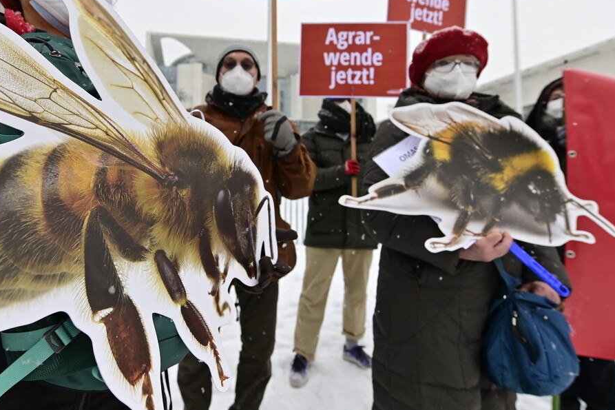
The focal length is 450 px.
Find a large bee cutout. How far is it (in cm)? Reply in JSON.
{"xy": [64, 191], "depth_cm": 66.2}
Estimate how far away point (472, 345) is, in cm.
125.8
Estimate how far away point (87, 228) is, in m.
0.682
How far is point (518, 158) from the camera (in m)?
1.308
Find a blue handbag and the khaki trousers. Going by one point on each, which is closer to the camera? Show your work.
Blue handbag: at (527, 342), depth ≈ 115.4 cm
Khaki trousers: at (321, 293), depth ≈ 250.6 cm
Comparison: 115.4 < 250.6
Closer: blue handbag
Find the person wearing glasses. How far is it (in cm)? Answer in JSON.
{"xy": [439, 313], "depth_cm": 126.0}
